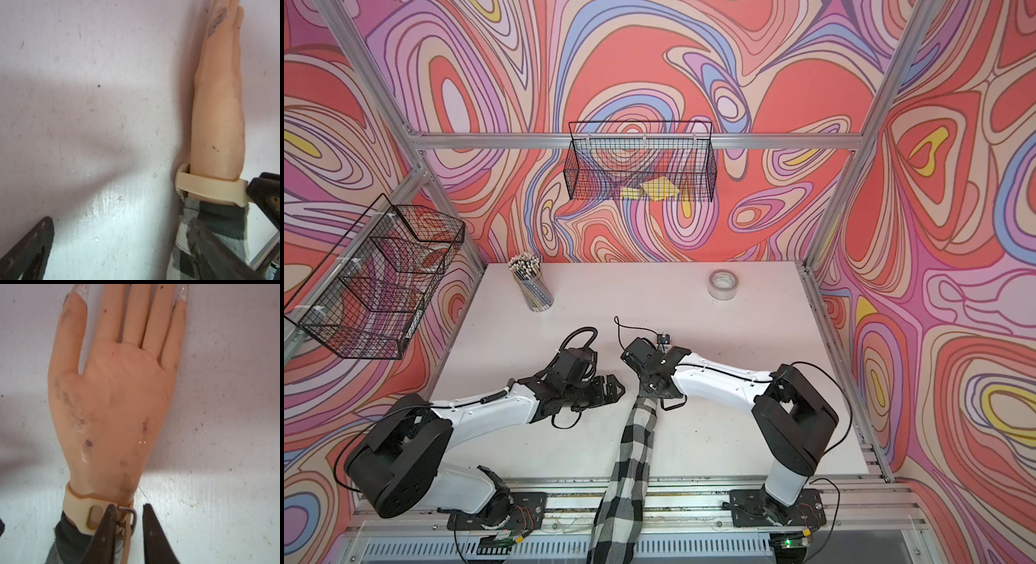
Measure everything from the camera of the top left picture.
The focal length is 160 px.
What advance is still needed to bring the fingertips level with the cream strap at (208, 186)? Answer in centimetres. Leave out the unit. 3.5
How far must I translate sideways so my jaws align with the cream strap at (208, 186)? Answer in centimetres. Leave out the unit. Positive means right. 7.5
